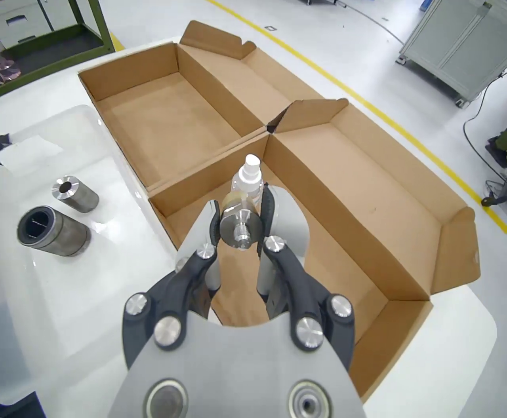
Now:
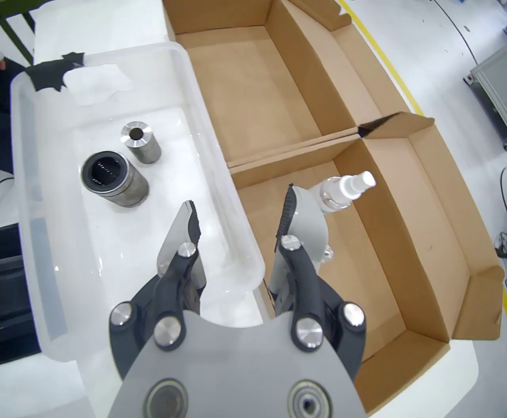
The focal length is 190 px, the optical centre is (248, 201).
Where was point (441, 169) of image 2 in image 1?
[371, 138]
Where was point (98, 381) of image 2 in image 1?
out of view
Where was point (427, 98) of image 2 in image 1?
[369, 89]
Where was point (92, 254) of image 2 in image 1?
[46, 309]
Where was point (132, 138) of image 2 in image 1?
[61, 192]
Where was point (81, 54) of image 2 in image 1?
[7, 135]
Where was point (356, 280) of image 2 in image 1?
[316, 265]
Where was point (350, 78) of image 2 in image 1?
[262, 90]
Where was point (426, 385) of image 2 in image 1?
[439, 358]
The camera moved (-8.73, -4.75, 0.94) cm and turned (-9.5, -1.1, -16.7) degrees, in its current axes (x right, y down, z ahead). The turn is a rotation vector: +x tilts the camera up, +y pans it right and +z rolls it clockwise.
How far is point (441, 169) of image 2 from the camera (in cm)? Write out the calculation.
In image 1: (371, 138)
Lens distortion: too large to triangulate
Depth by eye ≈ 35.4 cm
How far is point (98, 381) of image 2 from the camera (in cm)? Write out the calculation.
In image 1: out of view, so can't triangulate
Depth by eye ≈ 20.7 cm
